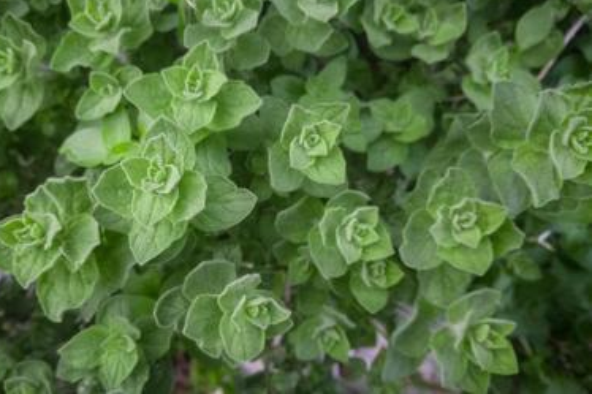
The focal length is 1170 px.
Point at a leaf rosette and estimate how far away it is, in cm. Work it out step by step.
Pixel: (195, 94)
Endpoints: (127, 87), (260, 102)
Size in pixels = √((260 - 127)² + (102 - 87)²) = 134 px
Real size ≈ 4.3 cm
Depth = focal length × real size / size in pixels = 1170 × 4.3 / 134 = 37.5 cm
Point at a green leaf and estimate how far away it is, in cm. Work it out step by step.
Pixel: (513, 111)
Endpoints: (504, 147), (521, 79)
Size in pixels = √((521 - 504)² + (147 - 79)²) = 70 px
Real size ≈ 2.2 cm
Depth = focal length × real size / size in pixels = 1170 × 2.2 / 70 = 36.8 cm
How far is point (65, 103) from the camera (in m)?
0.45
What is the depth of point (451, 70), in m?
0.46
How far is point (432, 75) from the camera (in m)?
0.46
